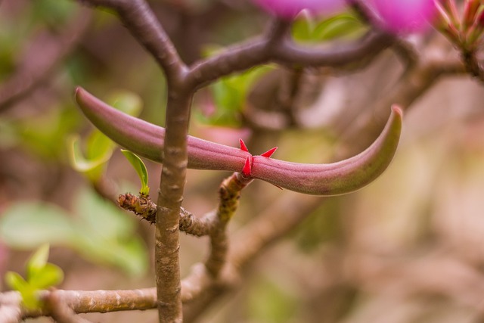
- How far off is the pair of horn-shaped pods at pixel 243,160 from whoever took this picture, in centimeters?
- 53.2 centimeters
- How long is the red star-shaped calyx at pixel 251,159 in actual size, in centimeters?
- 2.5 centimeters
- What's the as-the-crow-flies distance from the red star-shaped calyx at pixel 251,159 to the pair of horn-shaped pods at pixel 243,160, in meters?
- 0.006 meters
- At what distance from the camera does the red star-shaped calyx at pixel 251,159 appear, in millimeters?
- 536 millimeters
